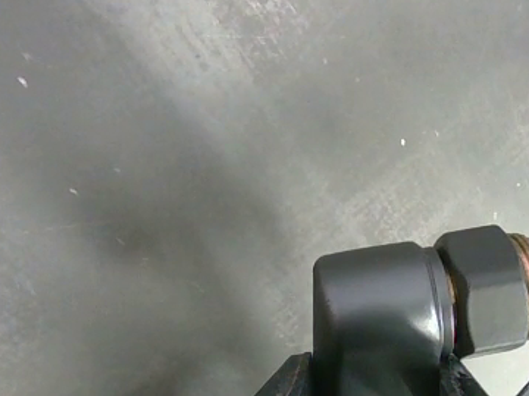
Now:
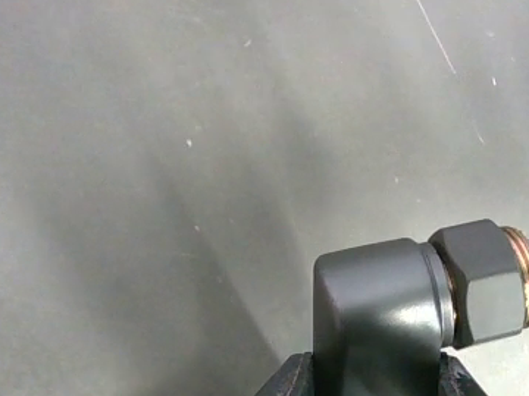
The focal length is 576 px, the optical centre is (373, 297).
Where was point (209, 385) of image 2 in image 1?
[143, 352]
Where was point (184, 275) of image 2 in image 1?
[74, 249]
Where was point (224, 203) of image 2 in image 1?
[98, 150]
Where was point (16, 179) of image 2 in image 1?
out of view
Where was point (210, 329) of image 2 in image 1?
[127, 298]
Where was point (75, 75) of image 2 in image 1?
out of view
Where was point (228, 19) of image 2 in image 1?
out of view
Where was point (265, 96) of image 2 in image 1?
out of view
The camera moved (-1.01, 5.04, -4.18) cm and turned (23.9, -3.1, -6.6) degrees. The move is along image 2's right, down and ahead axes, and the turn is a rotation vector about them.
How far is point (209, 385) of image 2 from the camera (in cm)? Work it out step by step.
Same point in image 1: (143, 352)
Lens distortion: small
Without the rotation = (143, 352) rotated by (-23.9, 3.1, 6.6) degrees = (132, 586)
Shift in y = 586 − 385 = 201 px
Pixels from centre = 586 − 297 = 289 px
Depth = (focal length × move down − pixels from centre × move ahead) ÷ shift = (576 × 5.04 − 289 × (-4.18)) ÷ 201 = (2903.04 − (-1208.02)) ÷ 201 = 4111.06 ÷ 201 = 20.5 cm
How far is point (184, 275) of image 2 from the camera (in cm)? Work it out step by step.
Same point in image 1: (74, 249)
Lens distortion: small
Without the rotation = (74, 249) rotated by (-23.9, 3.1, 6.6) degrees = (95, 460)
Shift in y = 460 − 275 = 185 px
Pixels from centre = 460 − 297 = 163 px
Depth = (focal length × move down − pixels from centre × move ahead) ÷ shift = (576 × 5.04 − 163 × (-4.18)) ÷ 185 = (2903.04 − (-681.34)) ÷ 185 = 3584.38 ÷ 185 = 19.4 cm
